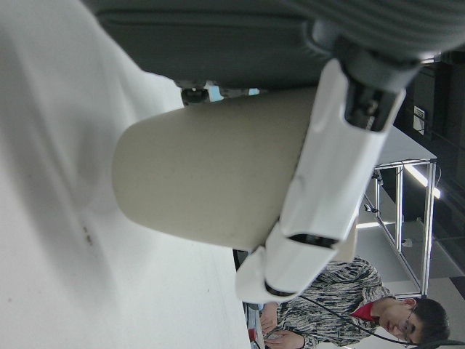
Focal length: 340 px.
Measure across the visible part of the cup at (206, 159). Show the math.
Real span ≈ 5.3 cm
Edge pixels: (190, 238), (219, 102)
Apparent span = √((219 - 190)² + (238 - 102)²) = 139 px
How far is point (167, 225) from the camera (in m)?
0.133
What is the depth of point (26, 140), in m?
0.129
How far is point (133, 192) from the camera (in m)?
0.135
